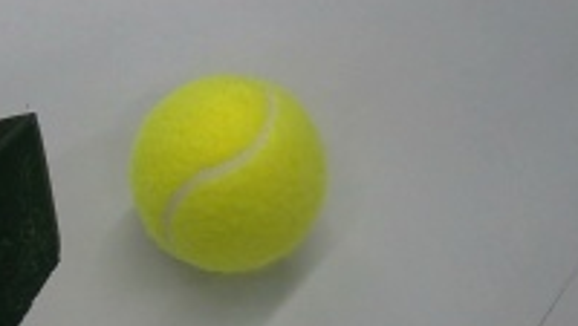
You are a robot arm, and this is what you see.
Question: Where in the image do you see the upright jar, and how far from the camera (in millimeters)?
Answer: Upright jar not found.

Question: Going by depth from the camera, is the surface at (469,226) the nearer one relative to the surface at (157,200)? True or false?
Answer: False.

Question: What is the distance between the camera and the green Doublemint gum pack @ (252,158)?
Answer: Not in view.

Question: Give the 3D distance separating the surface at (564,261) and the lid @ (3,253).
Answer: Not in the image.

